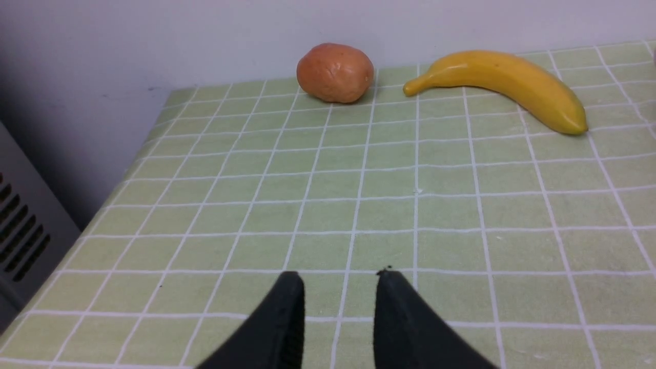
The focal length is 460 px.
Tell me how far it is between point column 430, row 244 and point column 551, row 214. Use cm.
8.6
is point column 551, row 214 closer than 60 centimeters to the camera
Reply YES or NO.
YES
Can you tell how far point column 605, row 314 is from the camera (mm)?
257
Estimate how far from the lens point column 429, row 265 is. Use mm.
305
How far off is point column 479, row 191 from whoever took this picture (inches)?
13.8
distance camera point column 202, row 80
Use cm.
57.1
